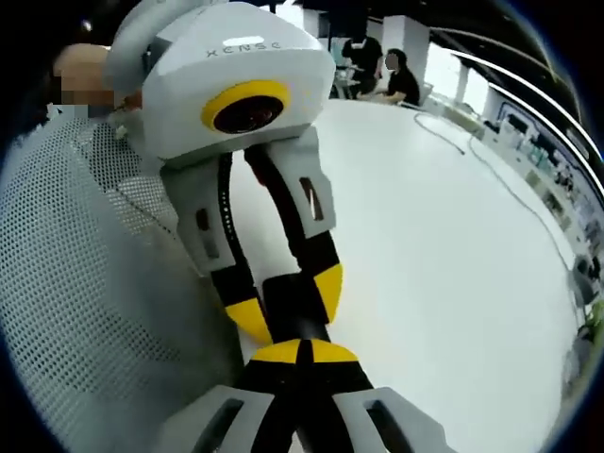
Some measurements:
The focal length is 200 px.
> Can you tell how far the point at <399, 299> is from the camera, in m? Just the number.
0.156
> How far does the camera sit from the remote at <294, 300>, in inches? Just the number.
5.1
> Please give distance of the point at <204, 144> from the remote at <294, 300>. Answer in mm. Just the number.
106
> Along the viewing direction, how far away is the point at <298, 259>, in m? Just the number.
0.118
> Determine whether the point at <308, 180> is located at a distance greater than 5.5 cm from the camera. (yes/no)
Yes.
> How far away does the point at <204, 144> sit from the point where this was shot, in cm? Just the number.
6.4
